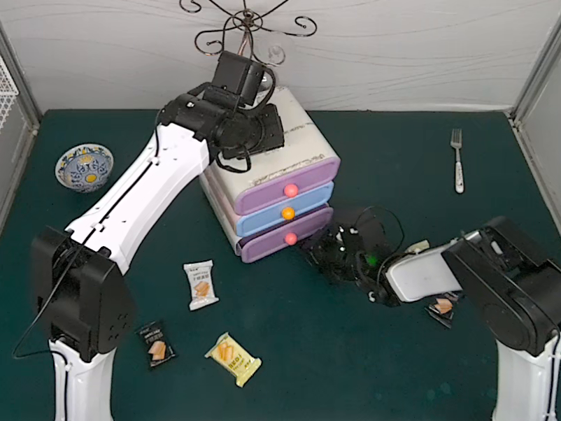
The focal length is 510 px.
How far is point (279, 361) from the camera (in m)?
0.850
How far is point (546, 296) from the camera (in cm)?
53.8
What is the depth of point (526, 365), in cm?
56.2
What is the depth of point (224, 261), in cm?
96.7
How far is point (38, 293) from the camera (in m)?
0.525
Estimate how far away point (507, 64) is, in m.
1.170
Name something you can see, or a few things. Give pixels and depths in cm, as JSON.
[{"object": "yellow cookie packet", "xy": [227, 352], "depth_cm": 85.8}, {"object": "black cookie packet", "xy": [158, 352], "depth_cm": 85.7}, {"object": "metal fork", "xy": [457, 133], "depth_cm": 119.8}, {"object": "blue patterned bowl", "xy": [77, 165], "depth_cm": 109.5}]
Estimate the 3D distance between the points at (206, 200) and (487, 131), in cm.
69.1
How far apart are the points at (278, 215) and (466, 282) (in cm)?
40.5
